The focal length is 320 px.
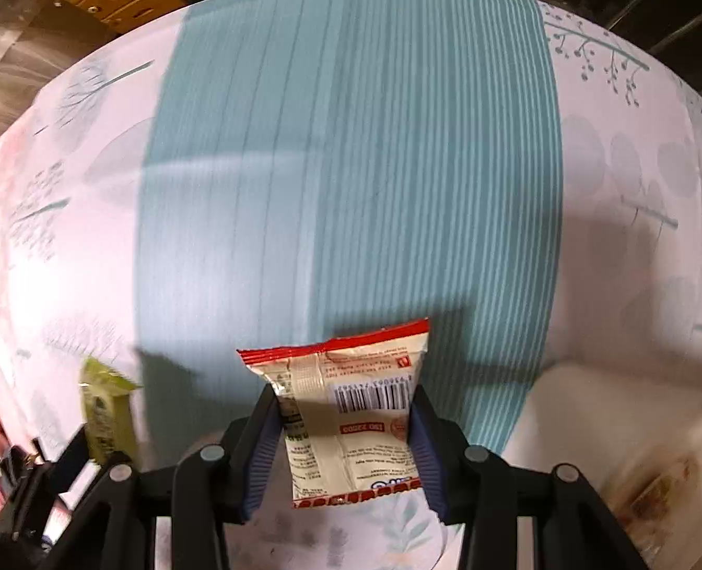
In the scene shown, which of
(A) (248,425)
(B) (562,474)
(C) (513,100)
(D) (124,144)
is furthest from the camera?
(D) (124,144)

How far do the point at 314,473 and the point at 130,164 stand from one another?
0.23m

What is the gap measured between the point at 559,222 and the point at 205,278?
0.21 metres

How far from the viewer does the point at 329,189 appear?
0.17 metres

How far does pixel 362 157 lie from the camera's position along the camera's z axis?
0.533 ft

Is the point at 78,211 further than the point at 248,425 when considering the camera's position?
Yes

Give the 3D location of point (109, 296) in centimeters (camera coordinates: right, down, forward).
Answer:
(-17.9, 0.5, 18.8)

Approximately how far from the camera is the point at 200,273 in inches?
7.01

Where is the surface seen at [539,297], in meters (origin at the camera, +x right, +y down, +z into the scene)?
(0.104, 0.005, 0.155)

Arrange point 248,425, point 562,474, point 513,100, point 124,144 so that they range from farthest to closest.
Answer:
point 124,144 > point 513,100 > point 248,425 > point 562,474

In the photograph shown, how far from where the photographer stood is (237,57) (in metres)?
0.16

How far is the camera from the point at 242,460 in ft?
0.23

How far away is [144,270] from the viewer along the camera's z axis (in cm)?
18.3

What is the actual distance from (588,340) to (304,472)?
0.17 m

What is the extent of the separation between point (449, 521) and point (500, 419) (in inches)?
4.83

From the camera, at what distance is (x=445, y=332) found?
16.2 centimetres

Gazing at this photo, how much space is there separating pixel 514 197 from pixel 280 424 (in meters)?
0.16

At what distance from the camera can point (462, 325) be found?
161mm

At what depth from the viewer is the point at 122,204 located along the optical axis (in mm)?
181

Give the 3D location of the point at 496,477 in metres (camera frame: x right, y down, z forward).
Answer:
(0.036, 0.046, 0.062)

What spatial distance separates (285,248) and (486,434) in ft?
0.52
